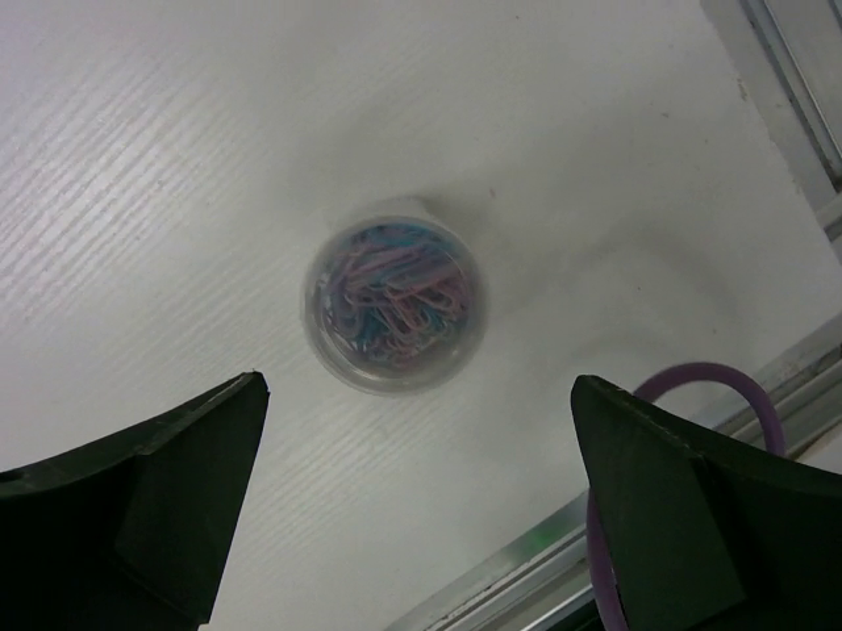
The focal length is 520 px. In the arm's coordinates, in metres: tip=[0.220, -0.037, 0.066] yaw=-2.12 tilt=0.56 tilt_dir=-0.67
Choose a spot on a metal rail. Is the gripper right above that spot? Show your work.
Metal rail: pixel (790, 92)
Spot straight below the gripper: (411, 347)
Error right in the image ≈ 0.164 m
Error up in the image ≈ 0.088 m
Image right, in the arm's axes = (cos(yaw), sin(yaw)) = (cos(-2.12), sin(-2.12)) = (-0.522, -0.853)
Image up, in the arm's axes = (-sin(yaw), cos(yaw)) = (0.853, -0.522)
Move = error right × image right + error up × image up = 0.164 × (-0.522, -0.853) + 0.088 × (0.853, -0.522) = (-0.011, -0.186) m
Target = tip + move = (0.220, -0.037) + (-0.011, -0.186) = (0.209, -0.223) m
Distance to move = √((-0.011)² + (-0.186)²) = 0.186 m
Lined up (within 0.02 m)? 0.186 ≥ 0.02, so no
